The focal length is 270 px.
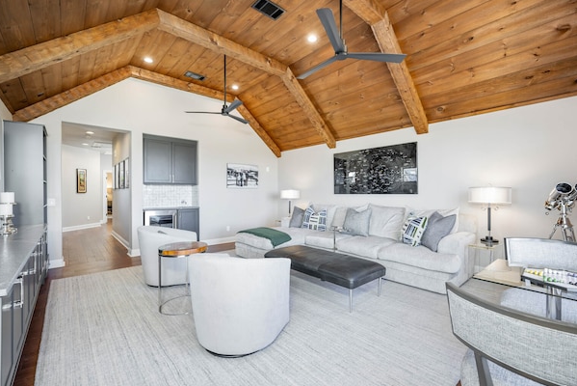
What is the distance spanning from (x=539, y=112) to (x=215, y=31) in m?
4.57

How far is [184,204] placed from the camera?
6.33 m

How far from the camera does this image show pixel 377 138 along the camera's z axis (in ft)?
17.4

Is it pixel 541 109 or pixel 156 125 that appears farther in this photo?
pixel 156 125

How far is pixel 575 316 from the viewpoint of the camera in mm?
1696

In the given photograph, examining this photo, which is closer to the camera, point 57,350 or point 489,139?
point 57,350

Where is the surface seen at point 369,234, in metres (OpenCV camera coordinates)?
(1.43, 0.72, 4.67)

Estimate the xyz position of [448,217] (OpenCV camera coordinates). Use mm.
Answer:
(2222, 341, 3643)

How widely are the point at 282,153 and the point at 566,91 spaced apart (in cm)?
571

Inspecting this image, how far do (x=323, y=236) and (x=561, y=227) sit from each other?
119 inches

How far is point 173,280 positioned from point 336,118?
13.8ft

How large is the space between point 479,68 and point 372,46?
1.44 metres

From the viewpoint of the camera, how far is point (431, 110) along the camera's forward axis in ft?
14.3

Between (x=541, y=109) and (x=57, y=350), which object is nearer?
(x=57, y=350)

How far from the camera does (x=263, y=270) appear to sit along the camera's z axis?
203 centimetres

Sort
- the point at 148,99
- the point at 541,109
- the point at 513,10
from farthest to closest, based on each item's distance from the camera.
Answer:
the point at 148,99 > the point at 541,109 > the point at 513,10

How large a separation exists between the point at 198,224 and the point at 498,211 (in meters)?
5.69

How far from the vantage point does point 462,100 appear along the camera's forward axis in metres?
3.94

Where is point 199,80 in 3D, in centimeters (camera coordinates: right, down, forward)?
(-188, -239, 571)

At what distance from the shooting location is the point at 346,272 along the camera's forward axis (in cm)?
281

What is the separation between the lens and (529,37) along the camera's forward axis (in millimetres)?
2948

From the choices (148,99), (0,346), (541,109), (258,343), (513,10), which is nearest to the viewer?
(0,346)

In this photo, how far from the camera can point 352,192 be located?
5.74m
